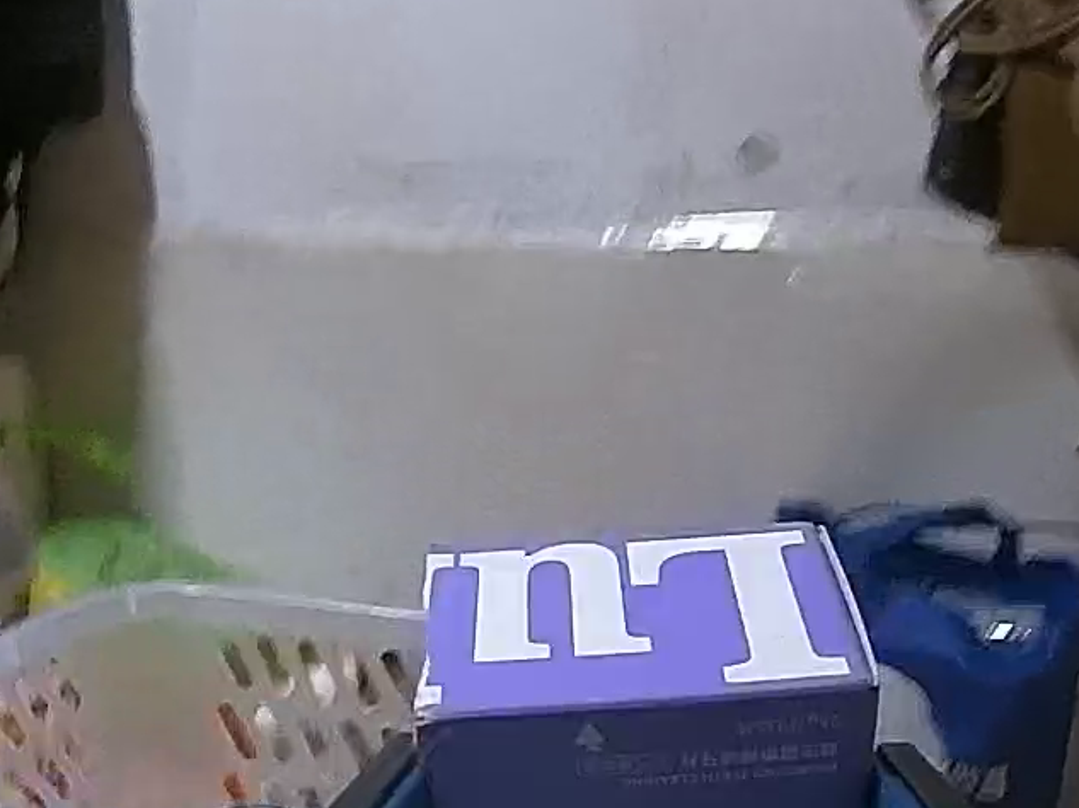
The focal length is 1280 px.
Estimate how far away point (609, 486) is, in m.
1.097
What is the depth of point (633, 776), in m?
0.128
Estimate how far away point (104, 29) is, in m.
1.182
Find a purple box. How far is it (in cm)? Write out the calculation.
Pixel: (650, 750)
Edges: (417, 750), (876, 713)
Size in pixels = √((876 − 417)² + (750 − 713)²) = 460 px
Actual size ≈ 4.7 cm
Depth = focal length × actual size ÷ size in pixels = 1280 × 4.7 ÷ 460 = 13.1 cm
